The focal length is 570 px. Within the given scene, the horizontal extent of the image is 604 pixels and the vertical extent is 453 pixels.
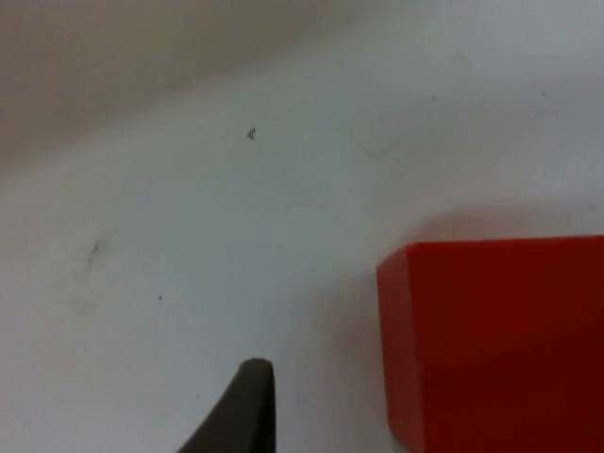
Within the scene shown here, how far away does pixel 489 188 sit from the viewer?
0.175 metres

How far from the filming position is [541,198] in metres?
0.174

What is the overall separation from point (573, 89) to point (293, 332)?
0.379 ft

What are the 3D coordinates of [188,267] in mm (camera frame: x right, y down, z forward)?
(-33, 7, 166)

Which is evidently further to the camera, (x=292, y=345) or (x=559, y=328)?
(x=292, y=345)

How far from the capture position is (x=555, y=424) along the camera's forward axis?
115mm

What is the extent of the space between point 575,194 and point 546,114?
0.027 metres

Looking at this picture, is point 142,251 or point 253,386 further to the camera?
point 142,251

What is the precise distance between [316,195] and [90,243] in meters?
0.067

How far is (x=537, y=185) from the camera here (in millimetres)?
175

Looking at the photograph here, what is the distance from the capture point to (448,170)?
175 millimetres

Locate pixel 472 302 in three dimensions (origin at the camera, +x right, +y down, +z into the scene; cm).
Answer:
(3.5, 1.2, 11.9)

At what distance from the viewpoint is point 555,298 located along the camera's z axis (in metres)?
0.119

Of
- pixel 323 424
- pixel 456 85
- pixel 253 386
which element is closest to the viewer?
pixel 253 386

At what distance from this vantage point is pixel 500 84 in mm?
181

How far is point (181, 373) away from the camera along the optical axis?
0.161 meters

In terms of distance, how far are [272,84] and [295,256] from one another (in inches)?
2.14

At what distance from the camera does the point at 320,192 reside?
170mm

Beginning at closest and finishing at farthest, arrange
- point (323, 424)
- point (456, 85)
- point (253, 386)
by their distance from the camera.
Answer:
point (253, 386) < point (323, 424) < point (456, 85)

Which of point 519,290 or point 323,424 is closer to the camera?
point 519,290

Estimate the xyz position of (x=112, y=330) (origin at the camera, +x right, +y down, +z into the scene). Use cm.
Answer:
(-5.3, 2.5, 16.3)

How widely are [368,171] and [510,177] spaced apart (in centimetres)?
4.3

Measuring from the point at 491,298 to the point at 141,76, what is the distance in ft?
0.404
